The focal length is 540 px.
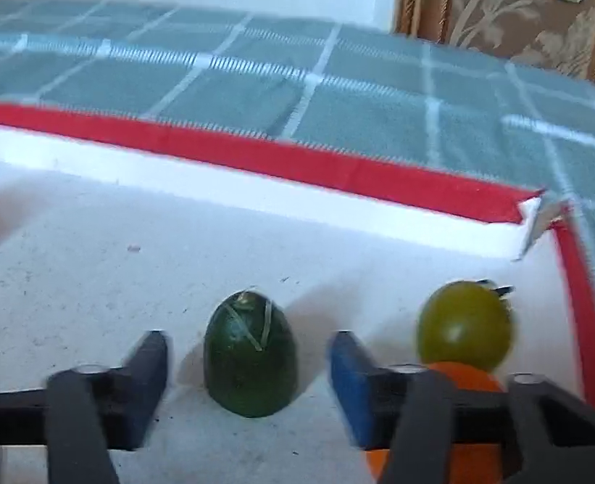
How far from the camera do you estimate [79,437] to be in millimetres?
70

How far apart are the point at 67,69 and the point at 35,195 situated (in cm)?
18.6

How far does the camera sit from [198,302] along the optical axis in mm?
201

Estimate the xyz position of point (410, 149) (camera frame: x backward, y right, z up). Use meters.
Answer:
(-0.326, 0.070, 0.056)

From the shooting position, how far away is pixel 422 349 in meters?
0.178

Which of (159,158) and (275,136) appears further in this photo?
(275,136)

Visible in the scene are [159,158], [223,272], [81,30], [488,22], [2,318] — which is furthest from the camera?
[488,22]

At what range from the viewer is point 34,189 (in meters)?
0.244

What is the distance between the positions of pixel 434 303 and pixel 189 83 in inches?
10.59

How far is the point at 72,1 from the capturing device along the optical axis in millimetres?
549

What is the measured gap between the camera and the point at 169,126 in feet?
0.795

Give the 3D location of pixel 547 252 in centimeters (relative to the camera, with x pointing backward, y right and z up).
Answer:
(-21.9, 10.9, -0.6)

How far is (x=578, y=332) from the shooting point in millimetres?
175

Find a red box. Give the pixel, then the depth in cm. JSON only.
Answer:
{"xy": [270, 161], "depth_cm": 24.0}

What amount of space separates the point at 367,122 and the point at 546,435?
0.981 ft

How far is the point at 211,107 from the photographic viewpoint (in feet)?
1.137

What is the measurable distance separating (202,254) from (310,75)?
0.742ft

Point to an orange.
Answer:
[466,453]

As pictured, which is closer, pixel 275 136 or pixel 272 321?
pixel 272 321
